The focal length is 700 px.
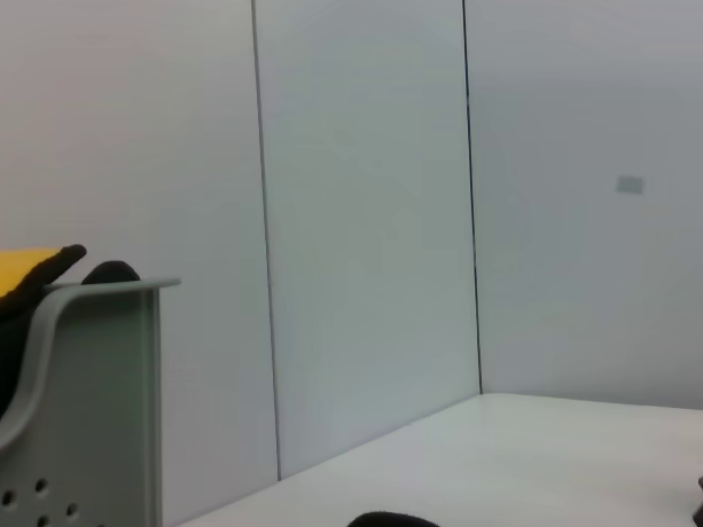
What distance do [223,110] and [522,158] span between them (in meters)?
0.43

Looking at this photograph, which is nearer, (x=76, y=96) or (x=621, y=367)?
(x=76, y=96)

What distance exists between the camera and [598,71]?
82.5 cm

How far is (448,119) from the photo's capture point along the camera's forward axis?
85.6 cm

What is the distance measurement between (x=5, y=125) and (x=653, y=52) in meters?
0.68

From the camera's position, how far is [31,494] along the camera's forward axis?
19.1 centimetres

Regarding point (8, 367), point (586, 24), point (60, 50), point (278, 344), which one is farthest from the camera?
point (586, 24)

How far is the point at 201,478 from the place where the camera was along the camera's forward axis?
22.07 inches

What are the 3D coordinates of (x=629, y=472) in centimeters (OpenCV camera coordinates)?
(23.6, 17.9, 60.5)

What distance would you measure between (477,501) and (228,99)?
384mm

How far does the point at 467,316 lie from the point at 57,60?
23.19 inches

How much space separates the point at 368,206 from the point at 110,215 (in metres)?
0.31

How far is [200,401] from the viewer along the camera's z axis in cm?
56.0

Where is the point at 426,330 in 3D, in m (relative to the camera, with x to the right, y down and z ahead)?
(0.088, 0.079, 0.823)

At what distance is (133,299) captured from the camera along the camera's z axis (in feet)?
0.74

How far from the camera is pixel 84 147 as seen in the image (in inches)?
18.86

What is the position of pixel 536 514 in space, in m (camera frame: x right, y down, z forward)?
(0.138, 0.189, 0.530)

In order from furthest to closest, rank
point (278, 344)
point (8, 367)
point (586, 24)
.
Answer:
point (586, 24) > point (278, 344) > point (8, 367)

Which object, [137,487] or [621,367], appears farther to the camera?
[621,367]

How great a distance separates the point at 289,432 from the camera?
25.29 inches

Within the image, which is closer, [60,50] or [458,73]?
[60,50]

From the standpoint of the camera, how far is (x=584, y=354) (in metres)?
0.85

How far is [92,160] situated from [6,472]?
0.34m
